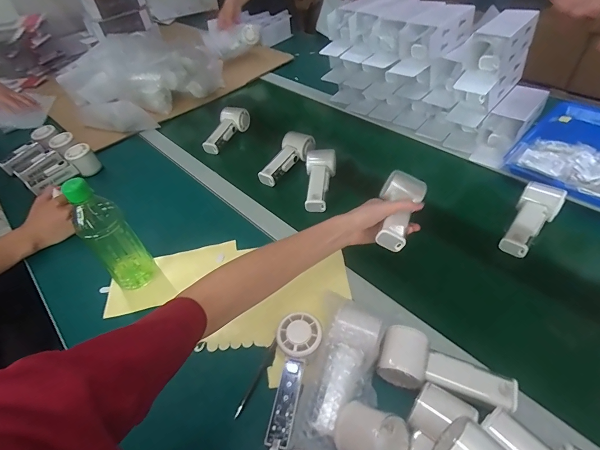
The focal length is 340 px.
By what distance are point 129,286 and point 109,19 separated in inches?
46.21

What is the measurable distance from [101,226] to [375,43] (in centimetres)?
72.2

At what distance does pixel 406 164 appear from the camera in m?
0.99

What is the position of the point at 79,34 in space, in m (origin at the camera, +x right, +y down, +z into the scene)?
(-0.843, -0.729, 1.320)

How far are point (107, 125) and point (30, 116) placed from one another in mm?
353

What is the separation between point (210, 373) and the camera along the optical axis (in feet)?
1.53

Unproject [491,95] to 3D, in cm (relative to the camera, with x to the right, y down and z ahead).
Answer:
(41.8, -28.2, 75.2)

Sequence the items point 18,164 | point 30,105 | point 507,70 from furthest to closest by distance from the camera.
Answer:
point 30,105, point 18,164, point 507,70

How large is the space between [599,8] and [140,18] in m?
1.37

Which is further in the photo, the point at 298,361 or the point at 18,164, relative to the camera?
the point at 18,164

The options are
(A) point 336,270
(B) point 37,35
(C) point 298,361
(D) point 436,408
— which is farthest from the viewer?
(B) point 37,35

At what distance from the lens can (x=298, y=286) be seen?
0.56m

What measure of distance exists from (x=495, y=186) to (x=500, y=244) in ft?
1.18

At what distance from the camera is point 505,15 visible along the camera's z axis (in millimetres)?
737

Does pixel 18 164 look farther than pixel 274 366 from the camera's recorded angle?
Yes

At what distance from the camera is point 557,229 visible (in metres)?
0.88

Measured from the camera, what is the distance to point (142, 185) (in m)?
0.91

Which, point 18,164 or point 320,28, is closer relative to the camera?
point 18,164

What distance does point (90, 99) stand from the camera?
1060 mm

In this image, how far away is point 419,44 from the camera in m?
0.75

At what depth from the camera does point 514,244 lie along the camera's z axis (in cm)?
55.3

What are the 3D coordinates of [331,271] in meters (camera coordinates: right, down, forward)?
(0.052, 0.076, 0.562)

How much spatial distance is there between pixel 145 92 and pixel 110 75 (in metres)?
0.21
